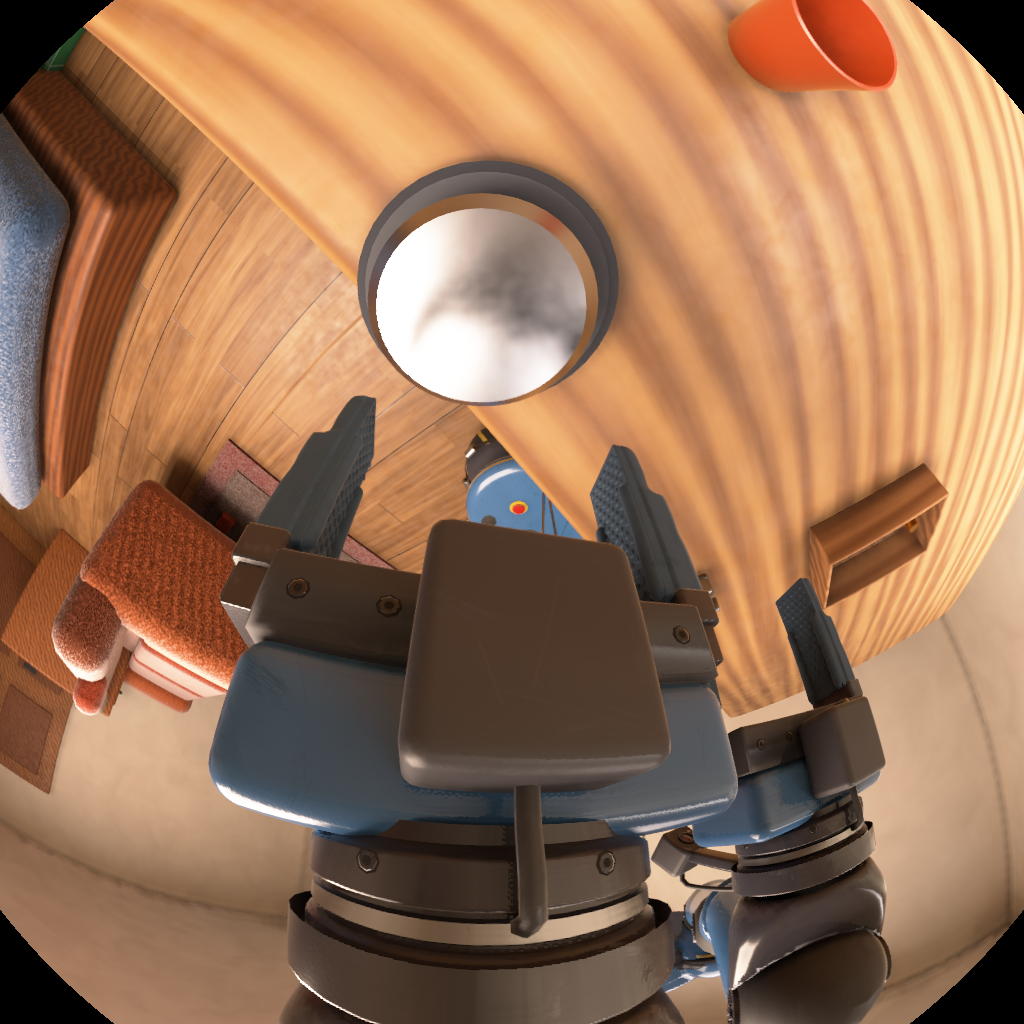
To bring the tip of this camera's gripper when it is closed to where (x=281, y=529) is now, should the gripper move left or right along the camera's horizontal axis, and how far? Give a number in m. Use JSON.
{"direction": "left", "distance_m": 0.046}

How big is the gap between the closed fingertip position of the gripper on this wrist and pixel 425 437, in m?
1.100

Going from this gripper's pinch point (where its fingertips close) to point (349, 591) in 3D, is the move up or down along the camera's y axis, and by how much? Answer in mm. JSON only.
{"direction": "down", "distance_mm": 41}

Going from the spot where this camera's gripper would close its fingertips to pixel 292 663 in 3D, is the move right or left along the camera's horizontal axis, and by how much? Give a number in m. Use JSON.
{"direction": "left", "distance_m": 0.027}

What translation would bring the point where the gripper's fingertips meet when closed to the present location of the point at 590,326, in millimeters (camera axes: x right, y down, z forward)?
(46, -62, 12)

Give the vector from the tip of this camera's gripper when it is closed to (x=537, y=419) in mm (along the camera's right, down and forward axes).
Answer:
(26, -39, 113)

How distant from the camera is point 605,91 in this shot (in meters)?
0.114

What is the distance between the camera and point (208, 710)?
113.48 inches

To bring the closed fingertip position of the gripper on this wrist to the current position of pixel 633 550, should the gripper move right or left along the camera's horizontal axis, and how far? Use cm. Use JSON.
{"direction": "right", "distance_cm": 4.8}

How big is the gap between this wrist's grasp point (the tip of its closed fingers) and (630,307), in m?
0.138

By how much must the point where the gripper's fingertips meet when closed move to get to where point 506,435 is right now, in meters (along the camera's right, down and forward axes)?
(0.004, -0.030, 0.126)

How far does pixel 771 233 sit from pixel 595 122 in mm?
126

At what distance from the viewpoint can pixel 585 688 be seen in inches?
1.61

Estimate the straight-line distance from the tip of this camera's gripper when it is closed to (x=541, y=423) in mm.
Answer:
125

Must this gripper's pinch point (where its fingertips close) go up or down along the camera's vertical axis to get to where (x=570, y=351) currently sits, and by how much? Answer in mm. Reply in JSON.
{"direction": "up", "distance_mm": 50}

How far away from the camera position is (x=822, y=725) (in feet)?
0.336

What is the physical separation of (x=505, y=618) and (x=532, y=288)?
153mm

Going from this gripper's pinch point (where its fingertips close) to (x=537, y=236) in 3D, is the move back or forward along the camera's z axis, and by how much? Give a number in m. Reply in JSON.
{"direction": "back", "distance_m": 0.022}

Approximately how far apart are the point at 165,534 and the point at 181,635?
359 mm

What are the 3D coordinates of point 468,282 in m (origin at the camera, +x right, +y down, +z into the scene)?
(-0.019, -0.100, 0.149)
